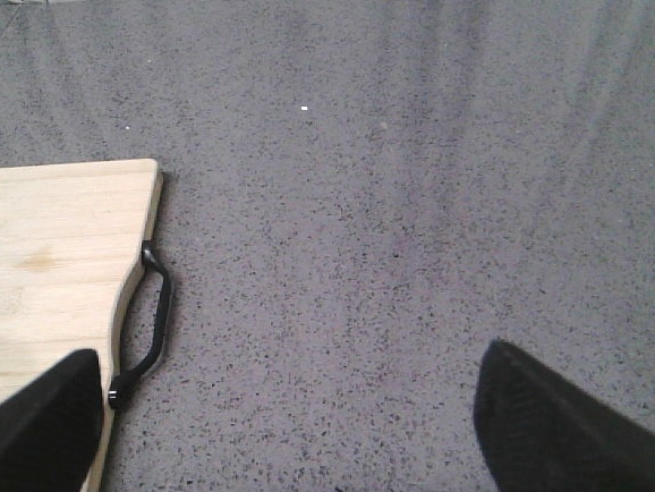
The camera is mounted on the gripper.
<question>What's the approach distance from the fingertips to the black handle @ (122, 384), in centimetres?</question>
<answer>Looks like 15.3 centimetres.</answer>
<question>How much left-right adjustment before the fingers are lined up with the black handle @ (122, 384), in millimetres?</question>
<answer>Best guess: 91 millimetres to the left.</answer>
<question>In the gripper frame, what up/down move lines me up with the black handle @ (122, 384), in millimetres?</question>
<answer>Shift 109 millimetres down.</answer>
